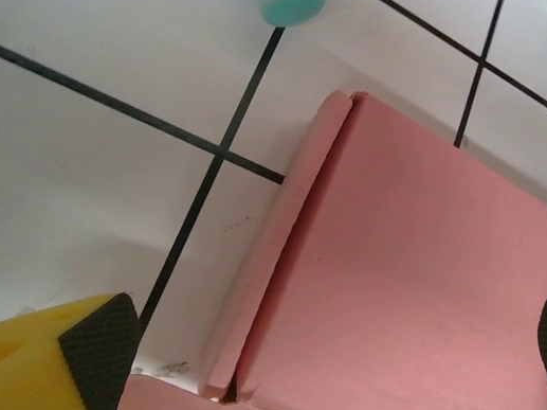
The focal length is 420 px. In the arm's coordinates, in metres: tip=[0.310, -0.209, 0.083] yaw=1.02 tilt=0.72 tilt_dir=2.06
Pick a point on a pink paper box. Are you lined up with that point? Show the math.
Pink paper box: pixel (420, 266)
Spot straight below the gripper: (288, 290)
Gap right in the image ≈ 0.047 m
Gap up in the image ≈ 0.005 m
Image right, in the arm's axes = (cos(yaw), sin(yaw)) = (cos(1.02), sin(1.02)) = (0.523, 0.852)
Image up, in the arm's axes = (-sin(yaw), cos(yaw)) = (-0.852, 0.523)
Move = gap right * image right + gap up * image up = 0.047 * (0.523, 0.852) + 0.005 * (-0.852, 0.523) = (0.020, 0.043) m
Goal = tip + move = (0.310, -0.209) + (0.020, 0.043) = (0.330, -0.166) m
Distance to move = sqrt(0.020^2 + 0.043^2) = 0.047 m
Lined up (within 0.02 m)? 0.047 >= 0.02, so no
